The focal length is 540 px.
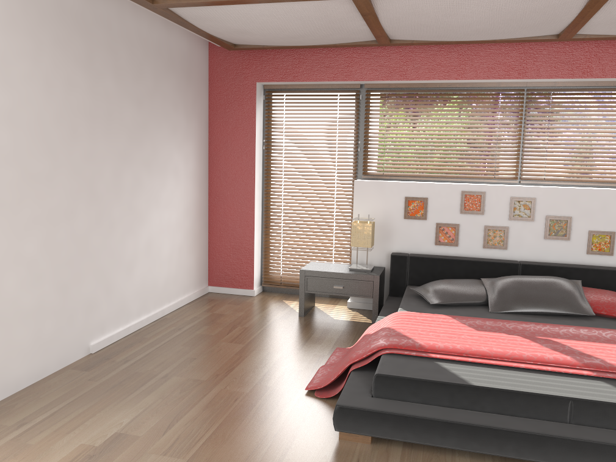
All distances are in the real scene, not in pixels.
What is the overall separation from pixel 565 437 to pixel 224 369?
204 centimetres

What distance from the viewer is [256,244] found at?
5.45 m

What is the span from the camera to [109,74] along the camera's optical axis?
380 centimetres

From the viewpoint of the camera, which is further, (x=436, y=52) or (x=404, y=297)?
(x=436, y=52)

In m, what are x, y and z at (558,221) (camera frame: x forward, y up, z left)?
(4.56, 0.08, -2.11)

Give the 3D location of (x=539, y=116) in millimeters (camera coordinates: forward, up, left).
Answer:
(4815, 1015, -2062)

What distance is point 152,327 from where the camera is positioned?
4378mm

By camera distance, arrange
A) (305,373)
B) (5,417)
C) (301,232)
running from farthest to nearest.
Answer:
(301,232) > (305,373) > (5,417)

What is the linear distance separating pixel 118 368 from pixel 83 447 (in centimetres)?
99

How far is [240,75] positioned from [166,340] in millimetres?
2625

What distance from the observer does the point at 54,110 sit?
3295mm

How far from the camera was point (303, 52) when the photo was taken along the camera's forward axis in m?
5.04

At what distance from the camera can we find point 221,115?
210 inches

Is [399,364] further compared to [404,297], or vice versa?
[404,297]

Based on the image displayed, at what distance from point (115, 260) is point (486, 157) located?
3.30 meters

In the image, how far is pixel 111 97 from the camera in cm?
383

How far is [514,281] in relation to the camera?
4.05m

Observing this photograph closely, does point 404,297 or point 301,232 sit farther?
point 301,232

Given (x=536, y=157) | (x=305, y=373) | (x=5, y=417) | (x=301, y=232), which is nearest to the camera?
(x=5, y=417)

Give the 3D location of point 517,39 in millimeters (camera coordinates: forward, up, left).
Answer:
(4298, 1521, -1661)

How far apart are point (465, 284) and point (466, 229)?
2.34 feet

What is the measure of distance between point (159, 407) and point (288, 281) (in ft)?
8.76

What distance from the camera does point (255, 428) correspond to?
109 inches
